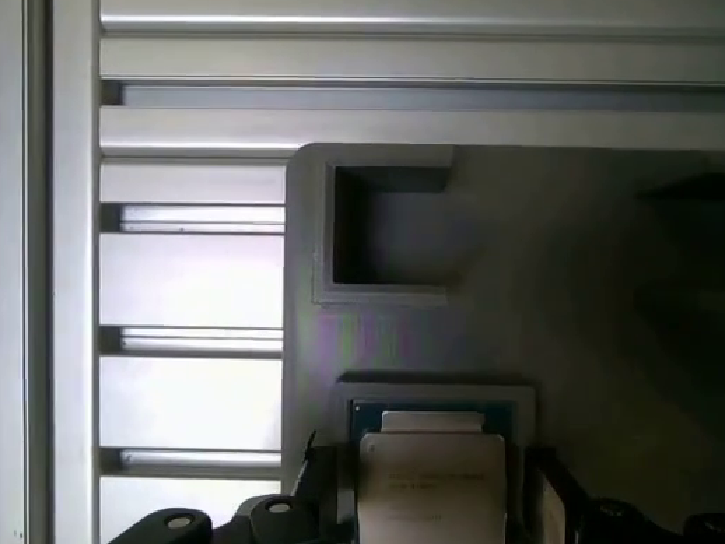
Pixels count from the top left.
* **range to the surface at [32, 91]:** 18.3cm
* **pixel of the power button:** Not in this picture
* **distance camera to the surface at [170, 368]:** 18.0cm
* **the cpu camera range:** 15.4cm
